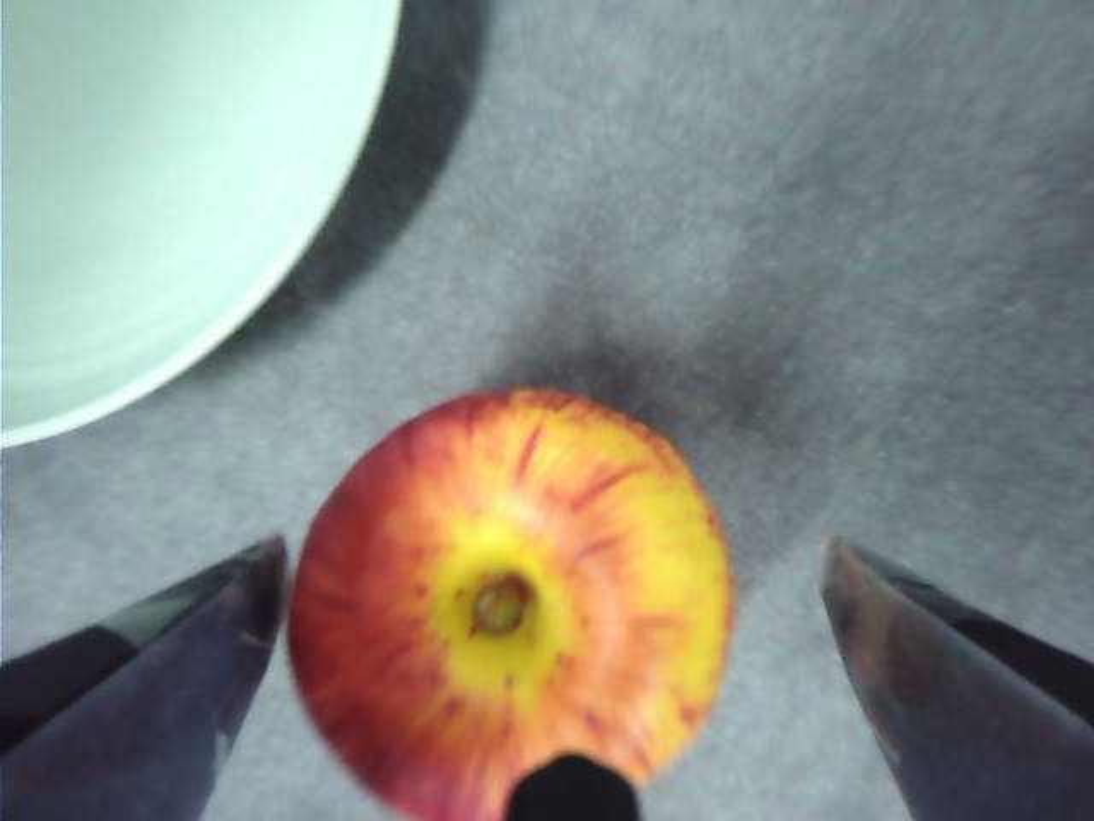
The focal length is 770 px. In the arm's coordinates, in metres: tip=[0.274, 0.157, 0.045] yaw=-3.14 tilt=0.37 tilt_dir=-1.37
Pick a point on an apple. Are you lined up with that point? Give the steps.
Apple: at (513, 597)
Spot straight below the gripper: (559, 557)
Gap right in the image: about -0.005 m
Gap up in the image: about -0.002 m
Image right, in the arm's axes = (cos(yaw), sin(yaw)) = (cos(-3.14), sin(-3.14)) = (-1.000, -0.002)
Image up, in the arm's axes = (-sin(yaw), cos(yaw)) = (0.002, -1.000)
Move = gap right * image right + gap up * image up = -0.005 * (-1.000, -0.002) + (-0.002) * (0.002, -1.000) = (0.005, 0.002) m
Goal = tip + move = (0.274, 0.157) + (0.005, 0.002) = (0.279, 0.159) m
Length of the move = sqrt(0.005^2 + 0.002^2) = 0.005 m
Lined up (within 0.02 m)? 0.005 < 0.02, so yes
